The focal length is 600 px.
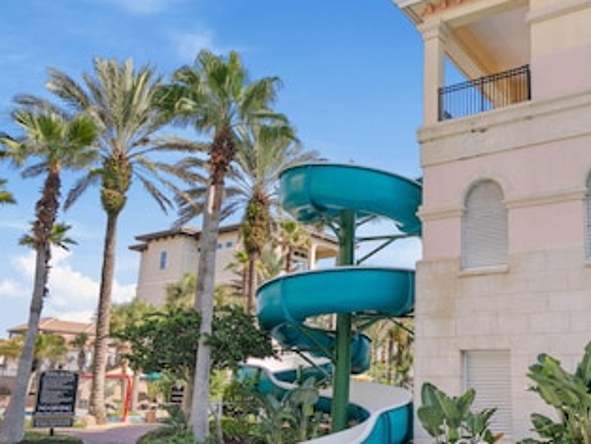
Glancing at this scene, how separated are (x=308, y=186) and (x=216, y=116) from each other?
4307mm

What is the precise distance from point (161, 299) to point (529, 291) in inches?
1563

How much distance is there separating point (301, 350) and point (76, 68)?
1511cm

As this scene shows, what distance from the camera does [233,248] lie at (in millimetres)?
47125

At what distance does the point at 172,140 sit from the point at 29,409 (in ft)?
64.5

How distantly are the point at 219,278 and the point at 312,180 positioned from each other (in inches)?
1315

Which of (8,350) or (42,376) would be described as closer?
(42,376)

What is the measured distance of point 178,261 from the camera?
1943 inches

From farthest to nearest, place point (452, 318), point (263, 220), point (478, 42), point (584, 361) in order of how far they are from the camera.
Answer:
point (263, 220) > point (478, 42) > point (452, 318) > point (584, 361)

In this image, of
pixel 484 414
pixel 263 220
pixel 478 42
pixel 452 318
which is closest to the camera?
pixel 484 414

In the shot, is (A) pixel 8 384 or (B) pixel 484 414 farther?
(A) pixel 8 384

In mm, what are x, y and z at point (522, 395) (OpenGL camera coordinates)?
(5066, -3889, -12872)

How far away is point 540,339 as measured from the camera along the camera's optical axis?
12.9 metres

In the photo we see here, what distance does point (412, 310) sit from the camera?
16.1 metres

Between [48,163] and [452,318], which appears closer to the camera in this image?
[452,318]

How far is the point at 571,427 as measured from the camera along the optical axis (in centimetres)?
1013

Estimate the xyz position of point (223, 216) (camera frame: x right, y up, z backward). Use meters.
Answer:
(-2.40, 0.17, -21.44)

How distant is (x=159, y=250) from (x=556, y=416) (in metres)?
42.4

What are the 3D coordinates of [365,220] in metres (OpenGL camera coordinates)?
(2.13, 0.04, -17.96)

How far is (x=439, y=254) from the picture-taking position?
15.1 meters

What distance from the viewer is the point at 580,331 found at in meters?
12.4

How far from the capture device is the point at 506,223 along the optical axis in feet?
47.2

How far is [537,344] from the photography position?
12.9m
